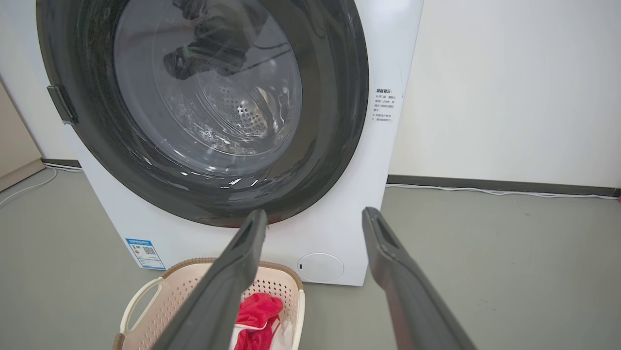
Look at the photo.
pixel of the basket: (182, 283)
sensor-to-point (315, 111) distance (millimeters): 341
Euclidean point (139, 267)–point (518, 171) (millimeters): 1304
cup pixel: not visible
